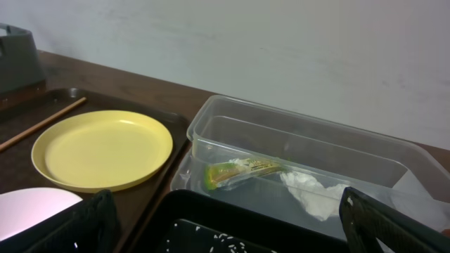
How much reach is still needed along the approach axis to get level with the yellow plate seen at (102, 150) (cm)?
22.4 centimetres
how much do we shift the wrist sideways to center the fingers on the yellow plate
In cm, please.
18.4 centimetres to the left
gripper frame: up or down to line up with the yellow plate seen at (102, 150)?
down
